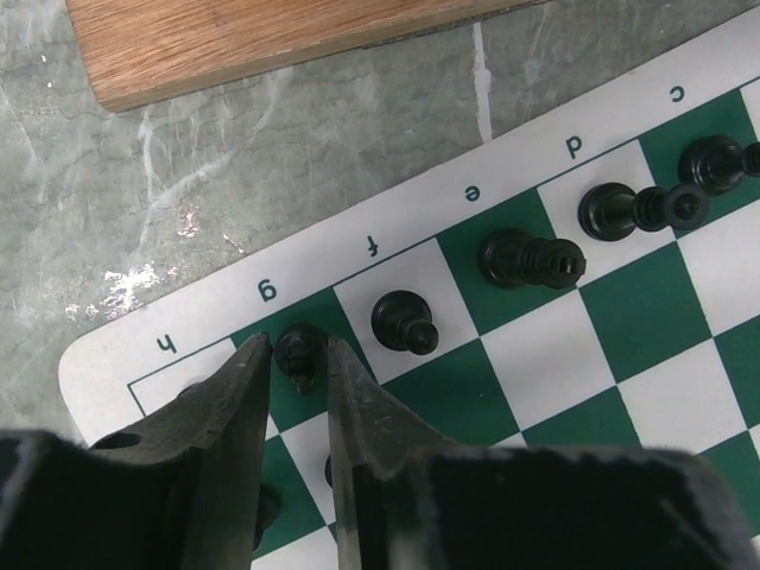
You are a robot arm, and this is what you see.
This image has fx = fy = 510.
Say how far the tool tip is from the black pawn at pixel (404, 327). around 3.1 cm
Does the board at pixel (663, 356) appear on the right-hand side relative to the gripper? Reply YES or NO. YES
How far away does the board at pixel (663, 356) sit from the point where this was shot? around 17.5 cm
